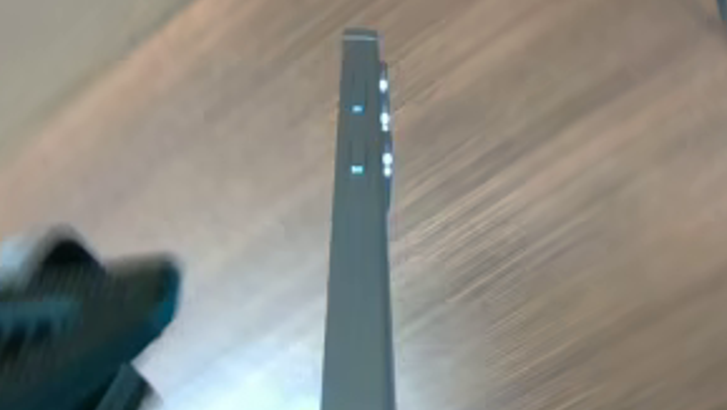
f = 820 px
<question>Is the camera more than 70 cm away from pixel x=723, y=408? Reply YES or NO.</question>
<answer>NO</answer>
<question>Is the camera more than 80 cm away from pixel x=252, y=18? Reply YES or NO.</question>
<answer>NO</answer>
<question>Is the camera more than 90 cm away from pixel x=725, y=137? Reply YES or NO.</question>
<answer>NO</answer>
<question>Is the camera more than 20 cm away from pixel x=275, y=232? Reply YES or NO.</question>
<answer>YES</answer>
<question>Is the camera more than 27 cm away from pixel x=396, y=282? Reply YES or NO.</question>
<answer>YES</answer>
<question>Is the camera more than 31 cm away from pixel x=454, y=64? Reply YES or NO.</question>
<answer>YES</answer>
